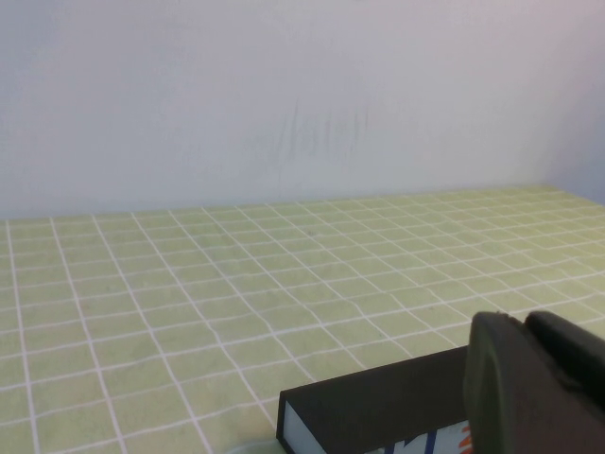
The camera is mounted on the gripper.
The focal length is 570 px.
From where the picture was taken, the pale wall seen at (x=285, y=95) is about 0.78 meters away.
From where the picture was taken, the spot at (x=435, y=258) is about 0.67 meters away.
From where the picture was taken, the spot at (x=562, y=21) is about 0.91 meters away.
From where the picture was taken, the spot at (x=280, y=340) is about 0.48 meters away.
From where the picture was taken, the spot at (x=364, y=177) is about 0.89 meters away.
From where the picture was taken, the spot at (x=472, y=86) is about 0.90 meters away.
